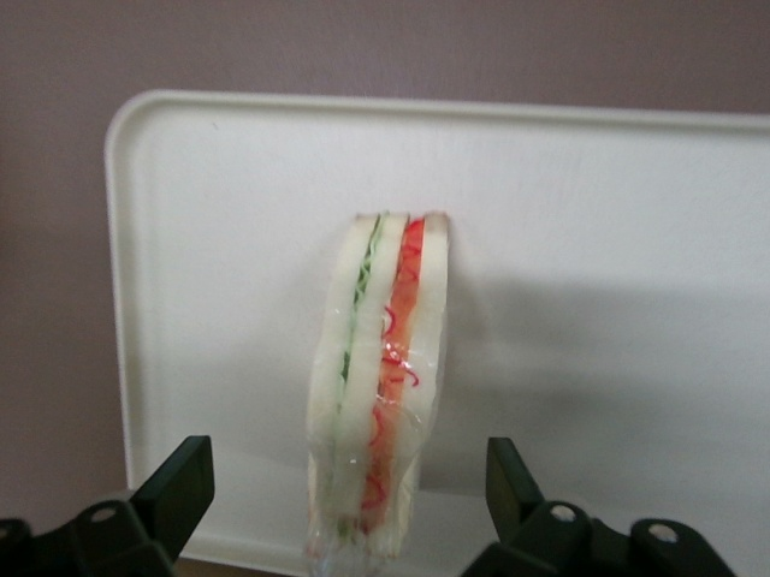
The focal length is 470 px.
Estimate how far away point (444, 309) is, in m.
0.181
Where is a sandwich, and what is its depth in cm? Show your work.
Position in the image: (378, 386)
Endpoints: (310, 385), (436, 402)
Span in pixels = √((436 − 310)² + (402 − 385)²) = 127 px
Real span ≈ 4.5 cm
Depth = focal length × real span / span in pixels = 470 × 4.5 / 127 = 16.7 cm
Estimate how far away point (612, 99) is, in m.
0.210
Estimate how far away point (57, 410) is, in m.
0.289
